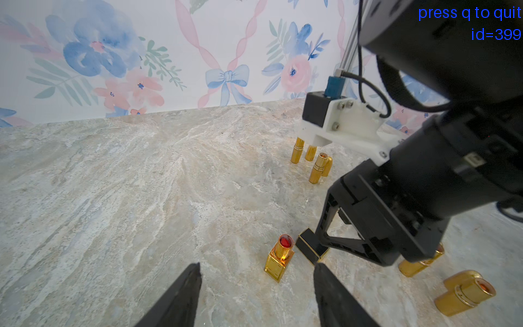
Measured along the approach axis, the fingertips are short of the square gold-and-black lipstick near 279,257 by 8 cm.
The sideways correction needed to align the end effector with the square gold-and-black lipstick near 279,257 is 2 cm right.
